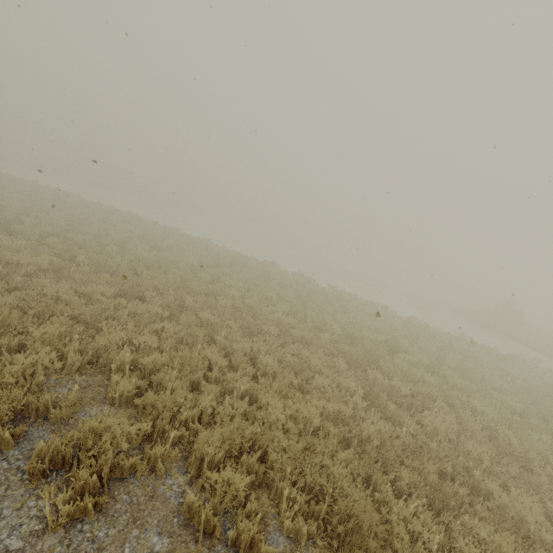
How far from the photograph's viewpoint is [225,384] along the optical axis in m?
5.86

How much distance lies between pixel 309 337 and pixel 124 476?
238 inches

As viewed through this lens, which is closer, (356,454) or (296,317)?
(356,454)

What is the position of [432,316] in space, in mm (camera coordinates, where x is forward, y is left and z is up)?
(22438, -12656, -3260)

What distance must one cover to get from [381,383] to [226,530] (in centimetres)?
532

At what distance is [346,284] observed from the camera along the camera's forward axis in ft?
84.8

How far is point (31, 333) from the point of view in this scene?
17.3 ft

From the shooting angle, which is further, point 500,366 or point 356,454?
point 500,366

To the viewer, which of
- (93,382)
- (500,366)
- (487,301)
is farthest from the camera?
(487,301)

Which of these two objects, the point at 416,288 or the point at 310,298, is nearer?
the point at 310,298

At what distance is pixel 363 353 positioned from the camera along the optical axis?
866cm

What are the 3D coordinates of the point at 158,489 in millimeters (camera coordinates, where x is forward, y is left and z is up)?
(3479, 1484, -2680)

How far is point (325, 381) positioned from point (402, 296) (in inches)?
957

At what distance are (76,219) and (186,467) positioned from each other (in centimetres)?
1732

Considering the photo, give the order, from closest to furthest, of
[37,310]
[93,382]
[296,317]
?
[93,382] → [37,310] → [296,317]

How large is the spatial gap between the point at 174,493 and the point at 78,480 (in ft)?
3.64

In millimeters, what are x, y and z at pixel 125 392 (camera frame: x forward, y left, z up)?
(4699, 2563, -1975)

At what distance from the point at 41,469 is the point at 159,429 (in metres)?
1.35

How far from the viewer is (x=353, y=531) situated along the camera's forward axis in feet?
11.1
